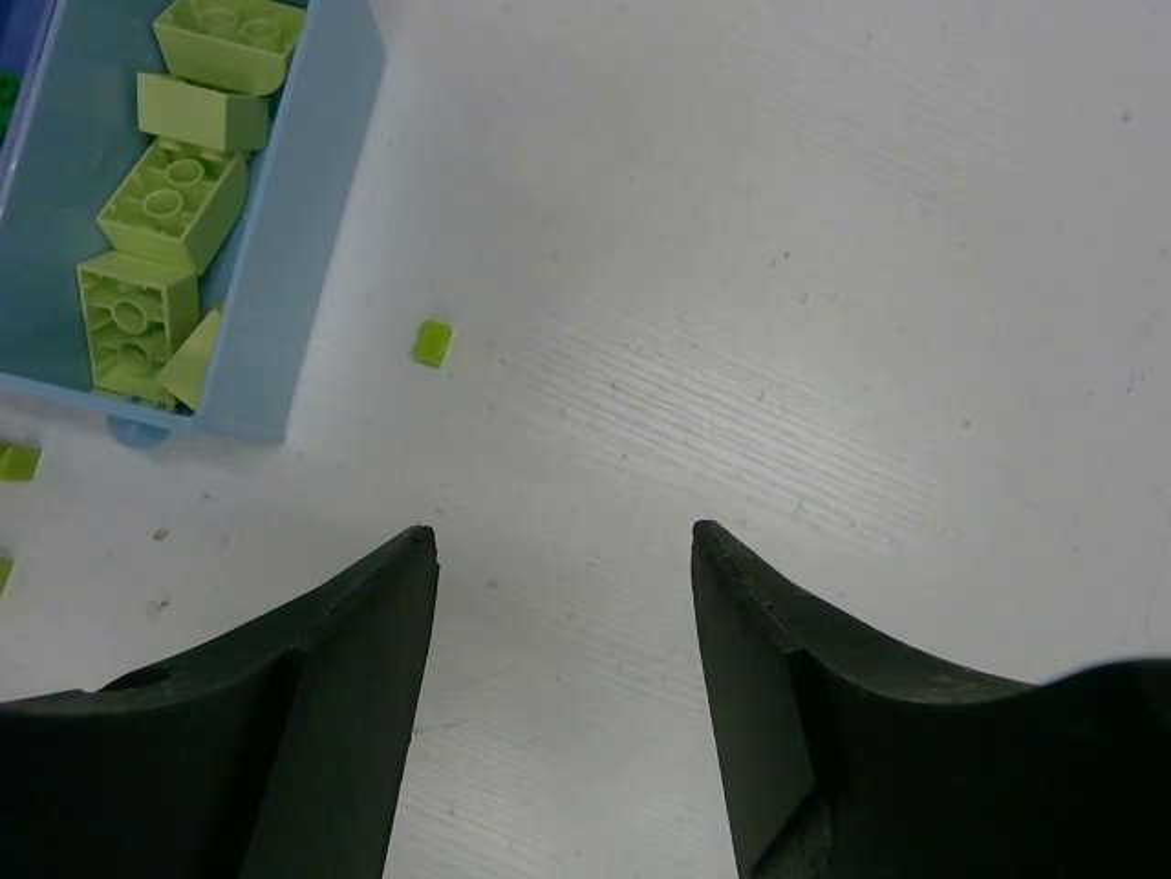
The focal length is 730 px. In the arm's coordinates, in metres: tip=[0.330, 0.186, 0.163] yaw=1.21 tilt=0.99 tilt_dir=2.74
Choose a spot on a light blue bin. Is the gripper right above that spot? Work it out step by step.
Light blue bin: pixel (79, 141)
Where the gripper would land: (556, 535)
Gap right in the image: about -0.155 m
Gap up in the image: about 0.128 m
Image right, in the arm's axes = (cos(yaw), sin(yaw)) = (cos(1.21), sin(1.21)) = (0.353, 0.936)
Image up, in the arm's axes = (-sin(yaw), cos(yaw)) = (-0.936, 0.353)
Move = gap right * image right + gap up * image up = -0.155 * (0.353, 0.936) + 0.128 * (-0.936, 0.353) = (-0.175, -0.100) m
New position = tip + move = (0.330, 0.186) + (-0.175, -0.100) = (0.155, 0.086) m
Distance to move = sqrt((-0.175)^2 + (-0.100)^2) = 0.202 m
Lined up (within 0.02 m)? 0.202 >= 0.02, so no
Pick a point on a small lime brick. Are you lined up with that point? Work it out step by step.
Small lime brick: pixel (432, 347)
Where the gripper would land: (556, 535)
Gap right in the image: about -0.048 m
Gap up in the image: about 0.073 m
Image right, in the arm's axes = (cos(yaw), sin(yaw)) = (cos(1.21), sin(1.21)) = (0.353, 0.936)
Image up, in the arm's axes = (-sin(yaw), cos(yaw)) = (-0.936, 0.353)
Move = gap right * image right + gap up * image up = -0.048 * (0.353, 0.936) + 0.073 * (-0.936, 0.353) = (-0.085, -0.019) m
New position = tip + move = (0.330, 0.186) + (-0.085, -0.019) = (0.245, 0.167) m
Distance to move = sqrt((-0.085)^2 + (-0.019)^2) = 0.087 m
Lined up (within 0.02 m)? 0.087 >= 0.02, so no
